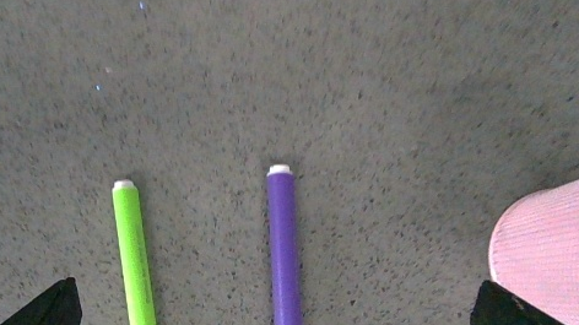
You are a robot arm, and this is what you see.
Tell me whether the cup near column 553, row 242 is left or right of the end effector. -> Right
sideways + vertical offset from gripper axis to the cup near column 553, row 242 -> Right 0.132m, down 0.051m
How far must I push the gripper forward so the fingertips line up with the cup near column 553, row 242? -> Approx. 0.093m
